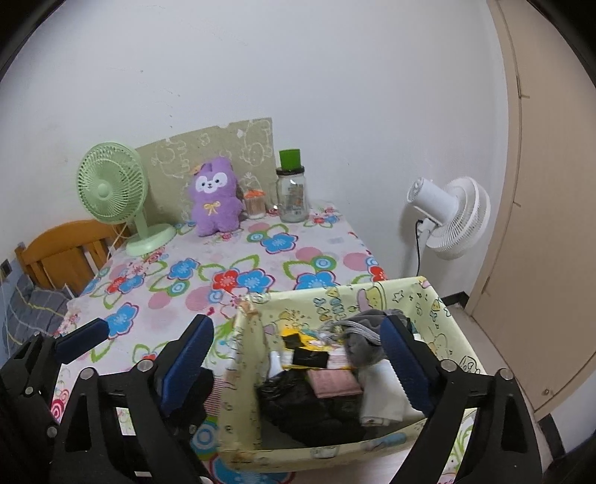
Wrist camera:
**Compute the depth of the folded pink cloth located at 333,384 in camera coordinates.**
17.5 cm

**Who is nearer to the camera, the crumpled black fabric located at 298,406 or the green cap located at 290,159?**
the crumpled black fabric

**What is the depth value of the white floor fan located at 451,218?**
57.8 cm

**How far is the small orange-lidded jar located at 254,204 to the white cloth located at 380,400?**
56.5 cm

**what depth is the purple plush animal toy located at 215,197 at**
55.2 cm

**Which is closest to the camera between the small orange-lidded jar located at 254,204 and the pale green desk fan located at 116,194?**
the pale green desk fan

